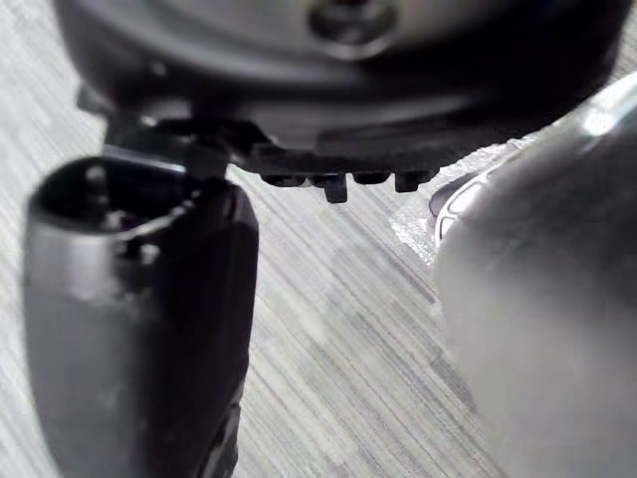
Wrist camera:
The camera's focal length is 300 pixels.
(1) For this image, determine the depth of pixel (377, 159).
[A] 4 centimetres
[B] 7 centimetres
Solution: B
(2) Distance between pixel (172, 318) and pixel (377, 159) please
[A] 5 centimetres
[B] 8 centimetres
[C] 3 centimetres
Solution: A
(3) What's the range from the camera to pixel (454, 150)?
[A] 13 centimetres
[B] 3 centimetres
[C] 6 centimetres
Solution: C
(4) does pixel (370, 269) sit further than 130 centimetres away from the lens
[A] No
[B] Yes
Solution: A
